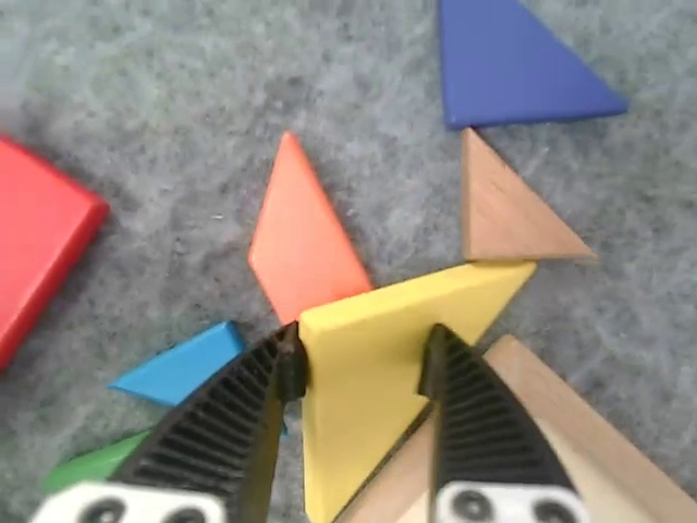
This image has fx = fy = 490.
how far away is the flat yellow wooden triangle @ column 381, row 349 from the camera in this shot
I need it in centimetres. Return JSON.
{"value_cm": 12.4}

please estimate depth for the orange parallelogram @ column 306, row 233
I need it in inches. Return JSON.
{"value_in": 5.2}

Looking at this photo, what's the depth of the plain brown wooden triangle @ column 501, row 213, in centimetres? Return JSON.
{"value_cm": 13.4}

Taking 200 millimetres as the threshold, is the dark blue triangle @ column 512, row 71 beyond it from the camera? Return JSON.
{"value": false}

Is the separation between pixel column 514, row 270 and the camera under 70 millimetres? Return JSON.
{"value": false}

